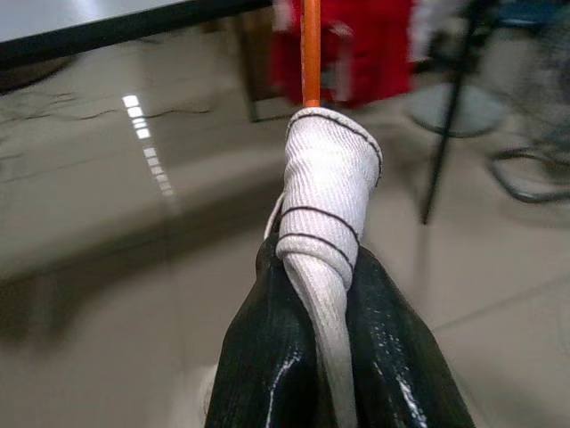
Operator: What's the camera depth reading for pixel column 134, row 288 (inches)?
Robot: 35.2 inches
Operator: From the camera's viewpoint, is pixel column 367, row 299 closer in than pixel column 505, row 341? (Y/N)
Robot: Y
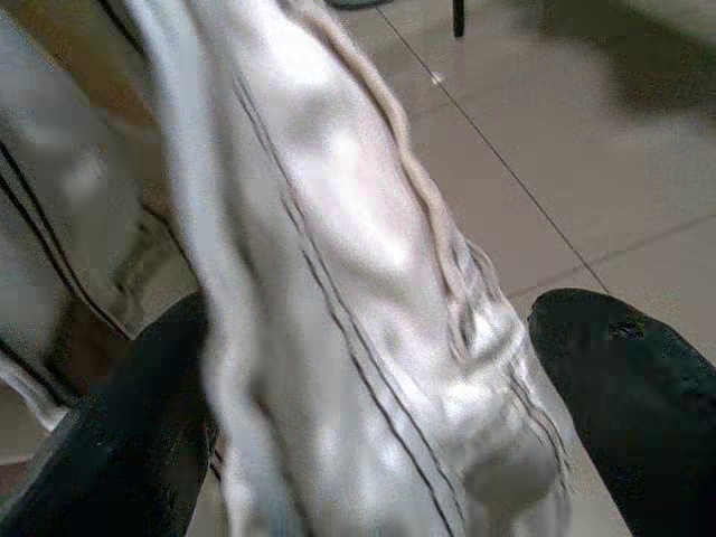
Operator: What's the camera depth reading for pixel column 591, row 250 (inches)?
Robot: 31.3 inches
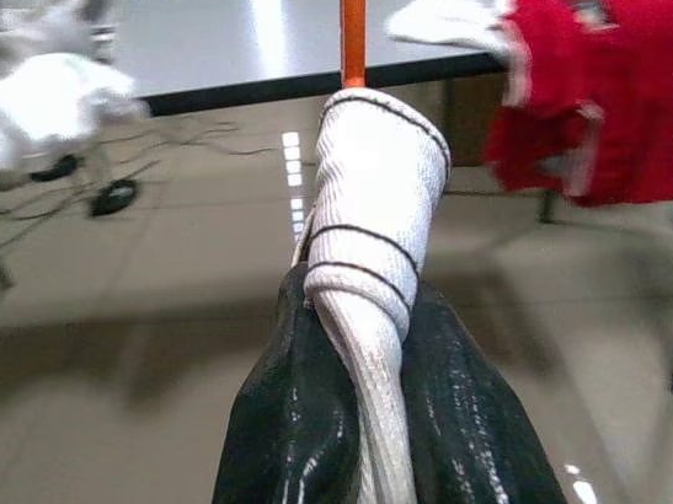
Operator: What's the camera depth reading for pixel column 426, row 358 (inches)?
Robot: 2.6 inches
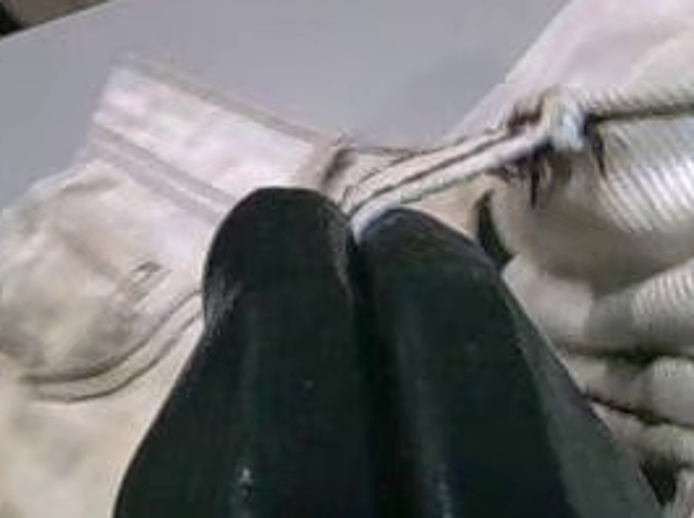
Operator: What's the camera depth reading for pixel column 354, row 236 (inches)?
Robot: 3.5 inches
